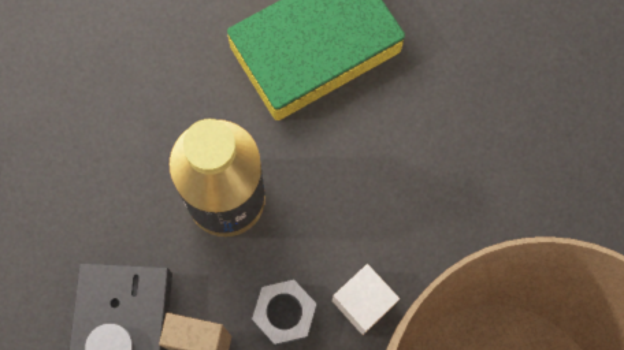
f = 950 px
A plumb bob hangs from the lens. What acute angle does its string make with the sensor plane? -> 76°.
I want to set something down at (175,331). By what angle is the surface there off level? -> 0°.
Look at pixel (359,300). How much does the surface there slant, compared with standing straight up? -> 90°.
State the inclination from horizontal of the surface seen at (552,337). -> 0°.
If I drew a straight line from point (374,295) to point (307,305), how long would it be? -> 5 centimeters.
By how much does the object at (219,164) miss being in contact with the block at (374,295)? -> 8 centimeters.
